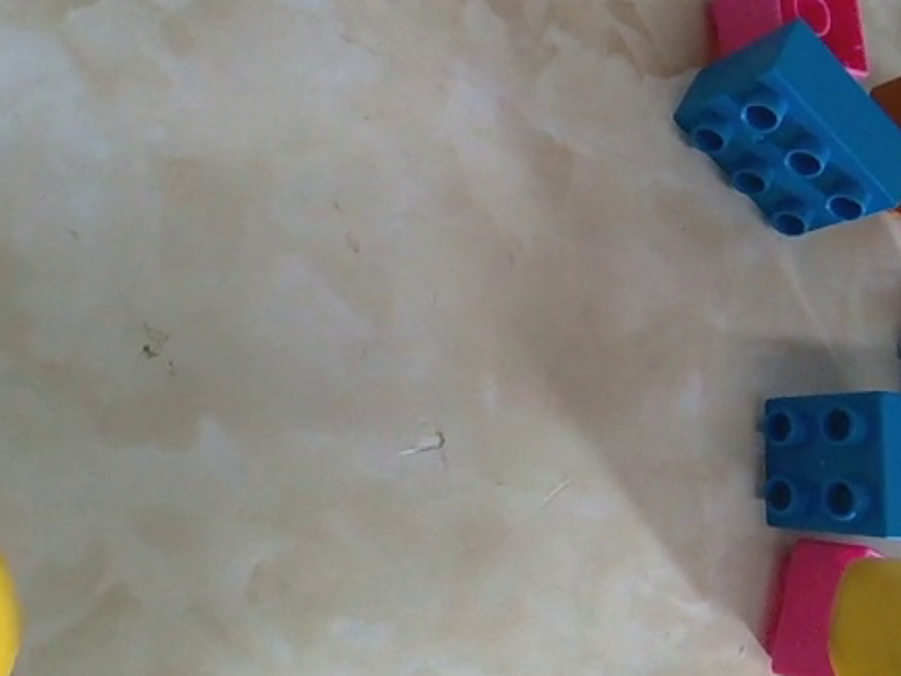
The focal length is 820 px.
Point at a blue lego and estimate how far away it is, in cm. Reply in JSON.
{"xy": [793, 134], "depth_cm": 19.1}
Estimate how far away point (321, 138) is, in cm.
16.5
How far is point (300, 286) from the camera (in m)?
0.158
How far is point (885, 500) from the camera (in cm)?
17.3
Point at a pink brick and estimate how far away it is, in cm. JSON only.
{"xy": [812, 570], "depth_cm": 18.7}
